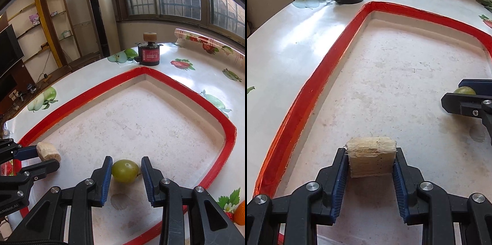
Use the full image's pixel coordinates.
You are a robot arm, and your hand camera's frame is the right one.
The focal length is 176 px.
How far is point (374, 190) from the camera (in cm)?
11.7
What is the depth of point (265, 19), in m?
1.474
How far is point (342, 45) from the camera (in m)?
0.176
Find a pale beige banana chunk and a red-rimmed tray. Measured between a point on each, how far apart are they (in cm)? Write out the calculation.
Pale beige banana chunk: pixel (371, 155), depth: about 10.1 cm
Red-rimmed tray: pixel (321, 75), depth: about 14.8 cm
Gap across the image: about 7.1 cm
Depth gap = 14.8 - 10.1 = 4.7 cm
Distance = sqrt(gap across the image^2 + depth gap^2) = sqrt(7.1^2 + 4.7^2) = 8.5 cm
